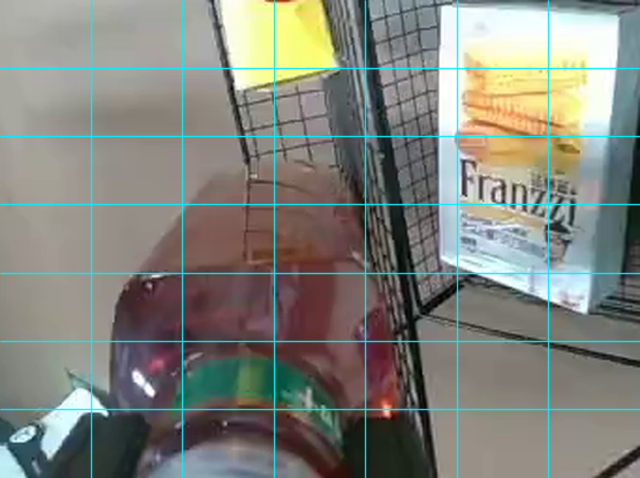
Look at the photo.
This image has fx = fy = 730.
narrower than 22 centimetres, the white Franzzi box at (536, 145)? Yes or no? Yes.
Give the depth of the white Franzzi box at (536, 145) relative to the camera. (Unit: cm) 37.5
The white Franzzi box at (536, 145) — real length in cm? 15.8
